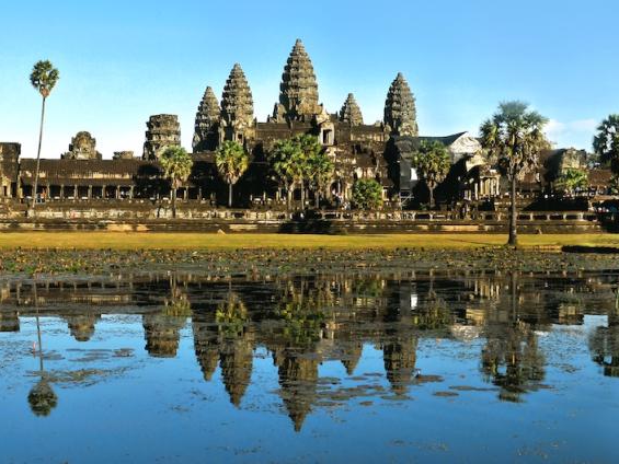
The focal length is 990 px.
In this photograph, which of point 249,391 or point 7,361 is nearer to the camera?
point 249,391

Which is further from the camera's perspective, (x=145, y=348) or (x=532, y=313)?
(x=532, y=313)

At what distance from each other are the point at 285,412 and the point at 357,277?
24972 millimetres

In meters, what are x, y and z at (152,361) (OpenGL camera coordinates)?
(-2.87, -2.38, -18.25)

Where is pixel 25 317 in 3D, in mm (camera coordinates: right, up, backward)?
(-7064, -2141, -24841)

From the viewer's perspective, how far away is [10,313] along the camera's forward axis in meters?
25.8

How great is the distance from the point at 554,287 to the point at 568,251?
29.9 meters

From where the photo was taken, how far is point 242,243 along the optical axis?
224 ft

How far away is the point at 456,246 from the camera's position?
2639 inches

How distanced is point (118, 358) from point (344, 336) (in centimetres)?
512

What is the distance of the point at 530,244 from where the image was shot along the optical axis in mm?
70028

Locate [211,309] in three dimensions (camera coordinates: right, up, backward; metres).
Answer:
(-2.62, -2.07, -26.73)

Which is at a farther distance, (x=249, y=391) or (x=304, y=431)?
(x=249, y=391)

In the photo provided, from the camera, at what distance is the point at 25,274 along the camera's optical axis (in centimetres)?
3902

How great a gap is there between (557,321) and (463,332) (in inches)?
136

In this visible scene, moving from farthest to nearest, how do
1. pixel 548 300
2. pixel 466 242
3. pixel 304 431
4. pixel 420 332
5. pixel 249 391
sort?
pixel 466 242, pixel 548 300, pixel 420 332, pixel 249 391, pixel 304 431

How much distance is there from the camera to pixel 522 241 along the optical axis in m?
75.7

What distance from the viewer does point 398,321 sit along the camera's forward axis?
958 inches

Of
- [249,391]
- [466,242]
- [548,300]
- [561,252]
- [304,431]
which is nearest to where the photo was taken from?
[304,431]

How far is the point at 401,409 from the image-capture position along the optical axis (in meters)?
14.1

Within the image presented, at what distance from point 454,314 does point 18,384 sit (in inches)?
514

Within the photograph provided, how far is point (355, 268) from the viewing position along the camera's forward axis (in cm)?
4420

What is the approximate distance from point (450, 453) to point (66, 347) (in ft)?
33.9
